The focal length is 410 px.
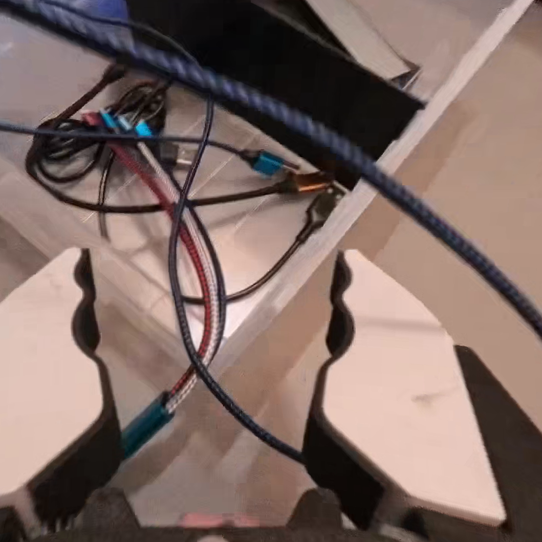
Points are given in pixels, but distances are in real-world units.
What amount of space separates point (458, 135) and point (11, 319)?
1.004ft

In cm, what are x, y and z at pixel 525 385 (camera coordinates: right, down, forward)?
(12.9, 6.0, 23.7)

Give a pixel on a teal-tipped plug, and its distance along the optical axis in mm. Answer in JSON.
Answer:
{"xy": [147, 429], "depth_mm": 151}

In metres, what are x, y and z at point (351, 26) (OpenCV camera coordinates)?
(0.048, -0.158, 0.278)

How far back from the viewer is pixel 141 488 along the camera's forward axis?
17.8 centimetres

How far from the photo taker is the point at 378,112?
21.1 centimetres

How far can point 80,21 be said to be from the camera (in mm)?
237

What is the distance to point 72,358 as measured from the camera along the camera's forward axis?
79mm

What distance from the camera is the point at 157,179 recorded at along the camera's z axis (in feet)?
0.78

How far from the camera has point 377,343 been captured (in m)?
0.09

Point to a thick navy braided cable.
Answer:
(254,96)

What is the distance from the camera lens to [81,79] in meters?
0.27

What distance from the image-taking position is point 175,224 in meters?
0.21
